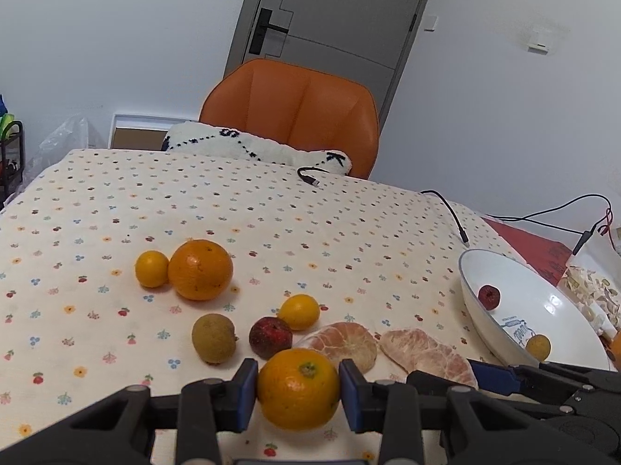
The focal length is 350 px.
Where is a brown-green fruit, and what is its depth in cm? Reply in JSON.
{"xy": [214, 342], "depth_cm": 18.3}
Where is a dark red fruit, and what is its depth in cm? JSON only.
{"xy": [489, 296], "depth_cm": 31.0}
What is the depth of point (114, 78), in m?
1.230
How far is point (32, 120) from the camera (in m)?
1.176
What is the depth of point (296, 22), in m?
1.292
